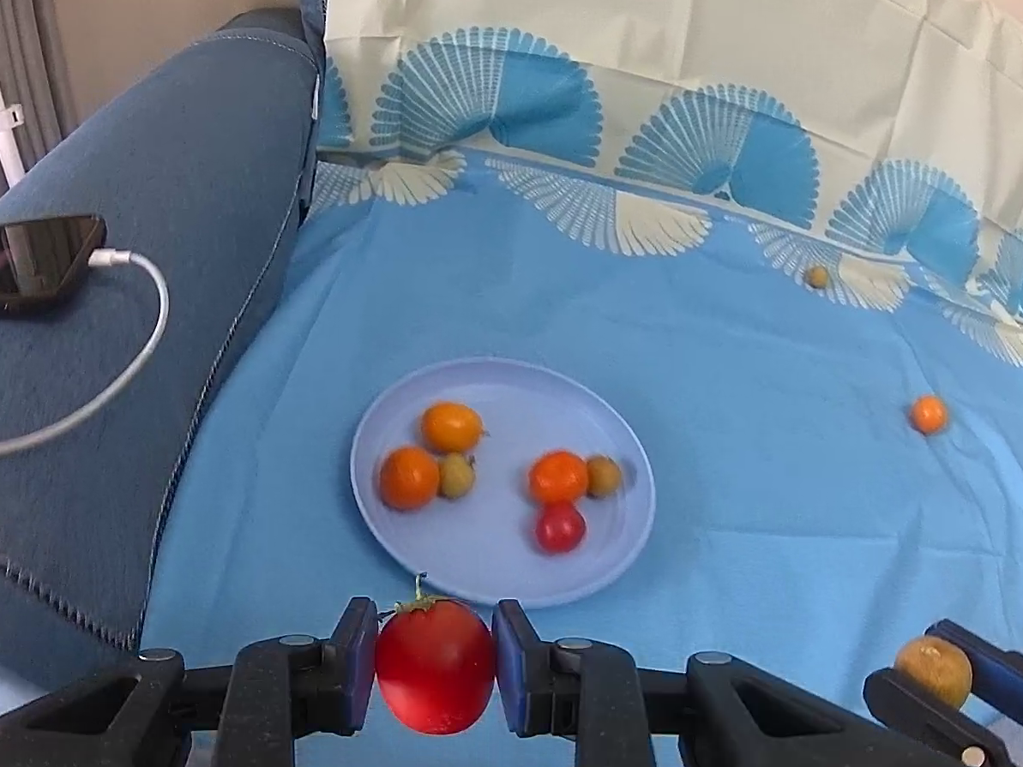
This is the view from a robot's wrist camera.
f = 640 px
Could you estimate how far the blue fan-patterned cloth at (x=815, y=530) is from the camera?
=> 40.0cm
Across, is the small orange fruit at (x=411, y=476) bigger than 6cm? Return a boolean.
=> false
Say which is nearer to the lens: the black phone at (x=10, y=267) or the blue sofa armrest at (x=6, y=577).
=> the blue sofa armrest
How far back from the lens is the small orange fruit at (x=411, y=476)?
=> 36.8cm
